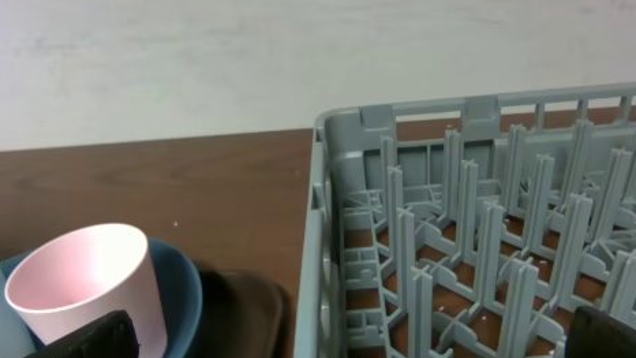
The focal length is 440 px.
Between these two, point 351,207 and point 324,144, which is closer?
point 324,144

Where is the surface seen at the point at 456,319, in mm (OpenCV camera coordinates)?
(89, 90, 278)

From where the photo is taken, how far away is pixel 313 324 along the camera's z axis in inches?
7.28

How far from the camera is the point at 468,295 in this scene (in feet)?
1.00

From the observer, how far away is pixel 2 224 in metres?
0.49

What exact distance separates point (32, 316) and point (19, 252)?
25.4cm

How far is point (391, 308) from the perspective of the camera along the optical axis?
0.31m

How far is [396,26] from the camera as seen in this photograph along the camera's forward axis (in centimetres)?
54.4

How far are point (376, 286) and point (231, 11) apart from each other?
0.39 metres

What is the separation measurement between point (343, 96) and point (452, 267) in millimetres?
319

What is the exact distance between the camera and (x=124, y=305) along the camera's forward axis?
0.817 feet

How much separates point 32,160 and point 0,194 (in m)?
0.09

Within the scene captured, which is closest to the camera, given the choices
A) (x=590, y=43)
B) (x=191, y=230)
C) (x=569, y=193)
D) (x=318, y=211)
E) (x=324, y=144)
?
(x=318, y=211)

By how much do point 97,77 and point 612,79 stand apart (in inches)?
26.66

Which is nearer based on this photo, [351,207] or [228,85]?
[351,207]

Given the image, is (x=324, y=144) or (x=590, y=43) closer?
(x=324, y=144)

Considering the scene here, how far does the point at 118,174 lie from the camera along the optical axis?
563mm

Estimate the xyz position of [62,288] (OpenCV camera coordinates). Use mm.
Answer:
(-159, 69, 282)

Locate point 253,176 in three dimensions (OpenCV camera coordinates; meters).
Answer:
(-0.074, -0.002, 0.518)

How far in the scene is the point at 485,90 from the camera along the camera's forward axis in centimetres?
57.1

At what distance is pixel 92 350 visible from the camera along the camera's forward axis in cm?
8.2

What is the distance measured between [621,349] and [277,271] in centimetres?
31.1

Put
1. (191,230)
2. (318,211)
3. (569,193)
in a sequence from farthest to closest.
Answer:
(191,230) > (569,193) > (318,211)
